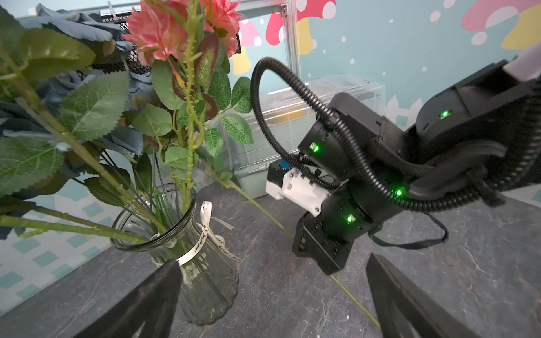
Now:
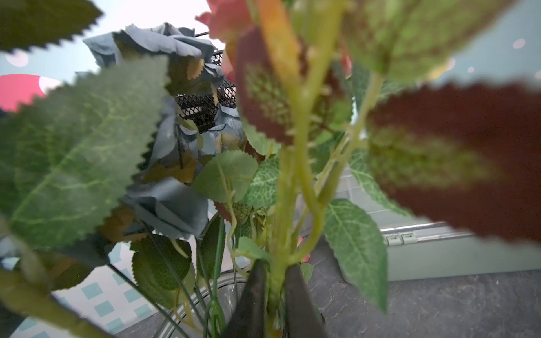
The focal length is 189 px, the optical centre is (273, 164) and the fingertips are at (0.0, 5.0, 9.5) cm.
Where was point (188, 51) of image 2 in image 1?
[104, 38]
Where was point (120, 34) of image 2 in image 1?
[48, 25]
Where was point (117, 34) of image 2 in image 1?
[46, 25]
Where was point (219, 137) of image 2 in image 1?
[134, 97]
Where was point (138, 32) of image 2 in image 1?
[62, 23]
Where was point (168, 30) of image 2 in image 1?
[82, 17]
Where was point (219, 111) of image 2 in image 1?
[130, 77]
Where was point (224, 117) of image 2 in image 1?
[136, 82]
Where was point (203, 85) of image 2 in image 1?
[114, 56]
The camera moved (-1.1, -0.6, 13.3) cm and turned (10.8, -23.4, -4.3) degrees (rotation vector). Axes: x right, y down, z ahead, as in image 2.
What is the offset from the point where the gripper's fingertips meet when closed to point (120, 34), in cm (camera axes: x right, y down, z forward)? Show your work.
Same point in image 1: (48, 25)
Lens distortion: small
With the camera's turn undone = (48, 25) rotated by (-10.8, 23.4, 4.3) degrees = (195, 93)
Disparity in x = 195 - 120 = 75 px
Pixels from centre = 195 - 273 = -78 px
Depth = (focal length × move right - pixels from centre × move ahead) / disparity = (189 × (-1.1) - (-78) × 13.3) / 75 = (-207.9 - (-1037.4)) / 75 = 829.5 / 75 = 11.1 cm
Right of the camera ≈ -9.0 cm
Down from the camera ≈ -7.1 cm
From the fingertips = (right, down, depth) - fingertips = (-9.0, -7.1, 11.1) - (0.0, 5.0, 9.5) = (-9.0, -12.1, 1.6) cm
Between the fingers? no
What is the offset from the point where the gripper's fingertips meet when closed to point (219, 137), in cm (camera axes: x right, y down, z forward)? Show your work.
Same point in image 1: (134, 97)
Lens distortion: small, but non-square pixels can throw off triangulation
Depth ≈ 21.0 cm
Right of the camera ≈ -5.9 cm
Down from the camera ≈ -2.8 cm
From the fingertips = (right, down, depth) - fingertips = (-5.9, -2.8, 21.0) - (0.0, 5.0, 9.5) = (-5.9, -7.8, 11.5) cm
Between the fingers? no
